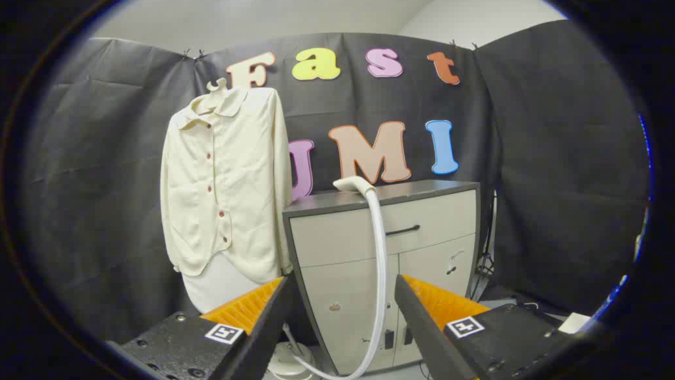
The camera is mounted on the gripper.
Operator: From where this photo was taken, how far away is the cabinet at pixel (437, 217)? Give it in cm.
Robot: 50.9 cm
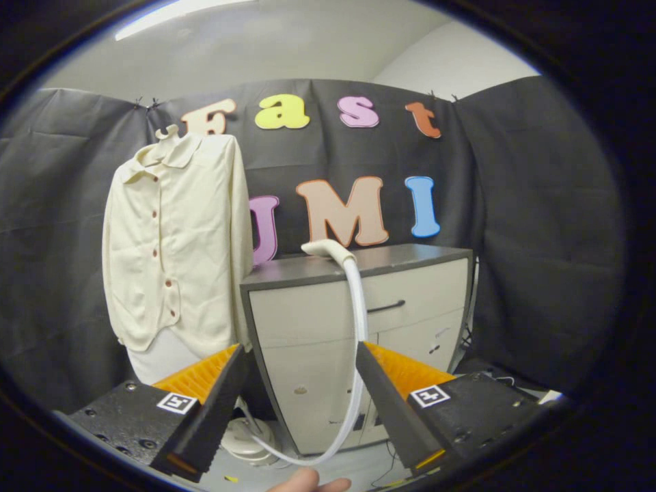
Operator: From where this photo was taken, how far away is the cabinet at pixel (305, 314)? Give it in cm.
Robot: 40.8 cm
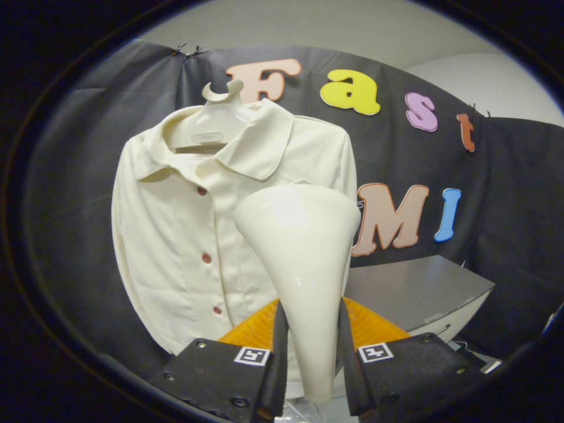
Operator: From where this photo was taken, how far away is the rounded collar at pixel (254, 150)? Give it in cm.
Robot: 22.9 cm
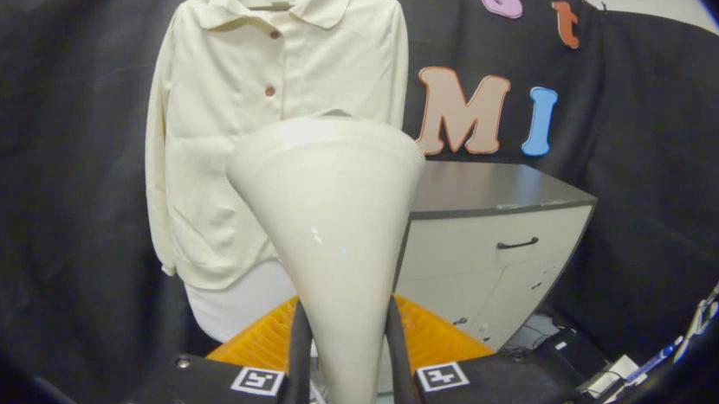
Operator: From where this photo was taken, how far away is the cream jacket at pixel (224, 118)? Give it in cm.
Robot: 37.6 cm
